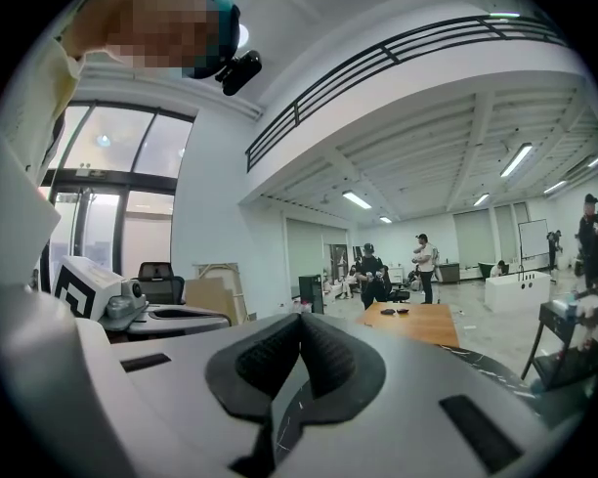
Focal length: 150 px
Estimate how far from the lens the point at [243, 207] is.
321.1 cm
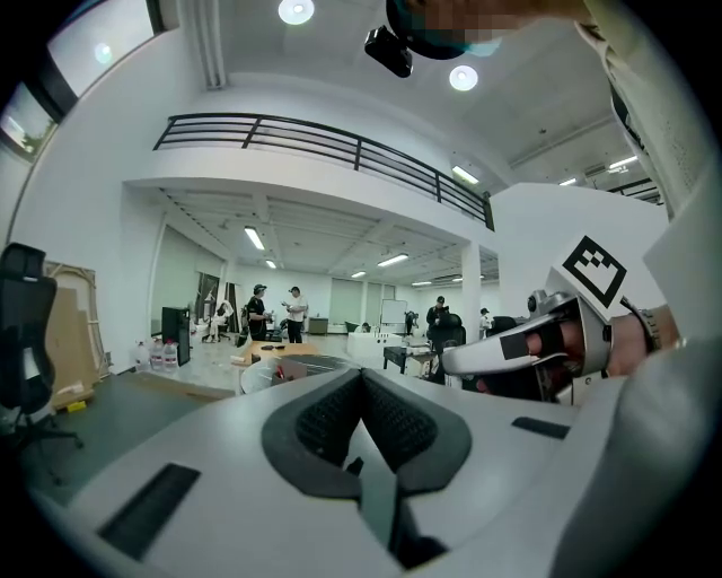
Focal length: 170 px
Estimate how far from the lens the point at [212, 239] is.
399.0 cm
